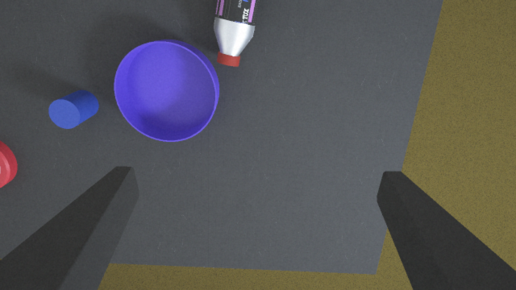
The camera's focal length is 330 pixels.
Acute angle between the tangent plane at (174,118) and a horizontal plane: 0°
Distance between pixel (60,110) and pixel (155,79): 5.1 inches
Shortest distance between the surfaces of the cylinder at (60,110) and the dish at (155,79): 1.8 inches
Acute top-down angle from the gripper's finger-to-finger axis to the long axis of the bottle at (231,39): 79°
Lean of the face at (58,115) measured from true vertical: 90°
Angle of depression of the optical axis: 68°
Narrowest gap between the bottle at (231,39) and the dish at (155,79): 0.5 inches
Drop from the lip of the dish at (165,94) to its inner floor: 1.5 inches
